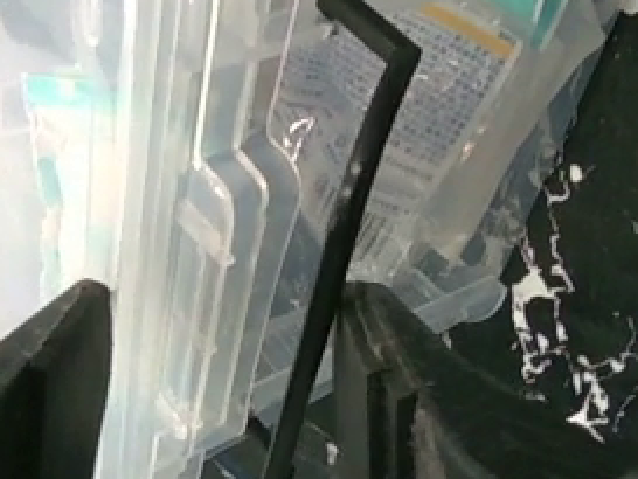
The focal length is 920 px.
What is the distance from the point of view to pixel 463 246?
0.240 m

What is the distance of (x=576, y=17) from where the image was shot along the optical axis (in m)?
0.197

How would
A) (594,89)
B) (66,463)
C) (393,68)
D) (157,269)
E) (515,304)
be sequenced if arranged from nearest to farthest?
(66,463), (393,68), (157,269), (594,89), (515,304)

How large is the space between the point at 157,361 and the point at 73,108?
4.9cm

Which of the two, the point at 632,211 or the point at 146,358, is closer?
the point at 146,358

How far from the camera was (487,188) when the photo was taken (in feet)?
0.748

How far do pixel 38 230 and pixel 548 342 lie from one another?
149 mm

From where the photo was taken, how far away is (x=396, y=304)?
0.130 metres

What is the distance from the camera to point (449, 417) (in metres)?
0.089

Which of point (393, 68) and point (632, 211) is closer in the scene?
point (393, 68)

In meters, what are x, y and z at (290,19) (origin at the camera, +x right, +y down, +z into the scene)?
(-0.004, -0.031, 0.130)

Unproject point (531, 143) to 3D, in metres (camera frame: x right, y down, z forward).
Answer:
(0.051, -0.023, 0.224)

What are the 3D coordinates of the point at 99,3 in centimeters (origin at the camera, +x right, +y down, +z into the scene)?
(-2.9, -3.2, 12.0)

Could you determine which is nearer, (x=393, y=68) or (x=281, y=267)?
(x=393, y=68)

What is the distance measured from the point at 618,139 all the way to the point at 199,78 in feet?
0.420

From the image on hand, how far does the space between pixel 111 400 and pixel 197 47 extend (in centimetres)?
7.6

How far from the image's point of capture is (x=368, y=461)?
0.100m

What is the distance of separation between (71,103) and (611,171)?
0.453ft

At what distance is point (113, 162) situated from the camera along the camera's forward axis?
135 mm

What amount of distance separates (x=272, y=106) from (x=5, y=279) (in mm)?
93

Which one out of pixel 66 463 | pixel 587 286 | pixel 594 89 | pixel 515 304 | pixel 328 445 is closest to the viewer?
pixel 66 463

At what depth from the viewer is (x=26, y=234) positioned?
0.593ft

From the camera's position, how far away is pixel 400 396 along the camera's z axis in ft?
0.311
